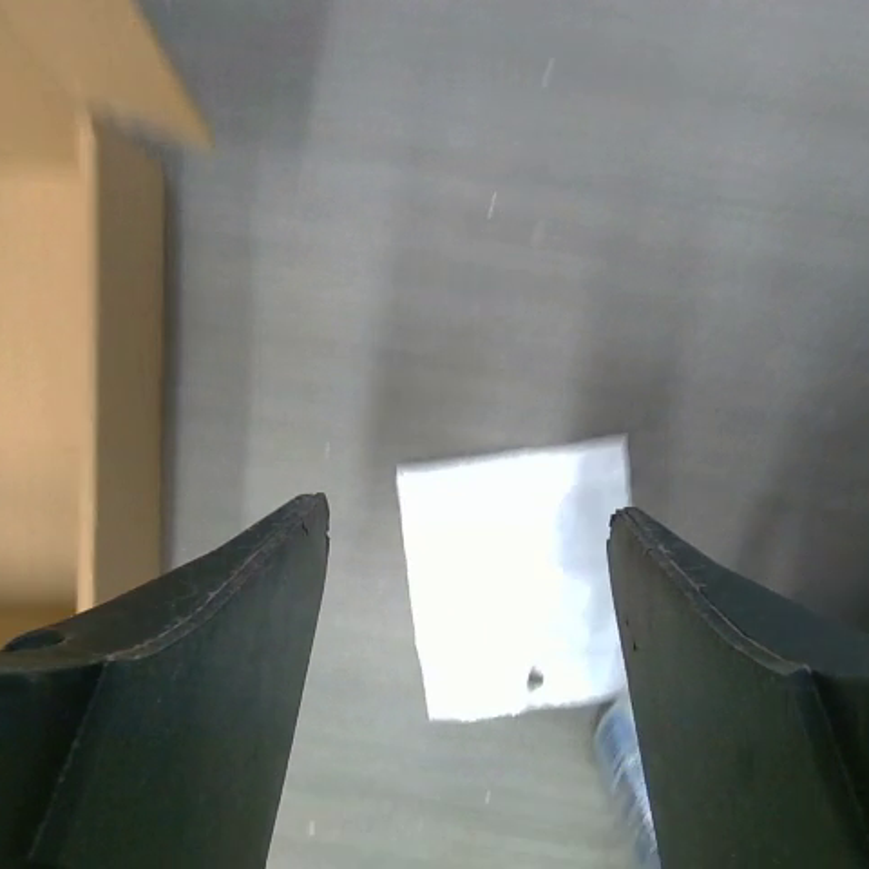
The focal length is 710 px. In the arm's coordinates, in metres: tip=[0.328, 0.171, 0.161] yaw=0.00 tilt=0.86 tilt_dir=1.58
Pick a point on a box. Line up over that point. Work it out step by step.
Box: at (28, 198)
Spot straight below the gripper: (477, 472)
Error right in the image: about -0.188 m
Error up in the image: about 0.114 m
Image right, in the arm's axes = (cos(yaw), sin(yaw)) = (cos(0.00), sin(0.00)) = (1.000, 0.000)
Image up, in the arm's axes = (-sin(yaw), cos(yaw)) = (0.000, 1.000)
Move = error right * image right + error up * image up = -0.188 * (1.000, 0.000) + 0.114 * (0.000, 1.000) = (-0.188, 0.114) m
New position = tip + move = (0.328, 0.171) + (-0.188, 0.114) = (0.140, 0.285) m
Distance to move = sqrt((-0.188)^2 + 0.114^2) = 0.220 m
Lined up to begin with (within 0.02 m)? 0.220 >= 0.02, so no
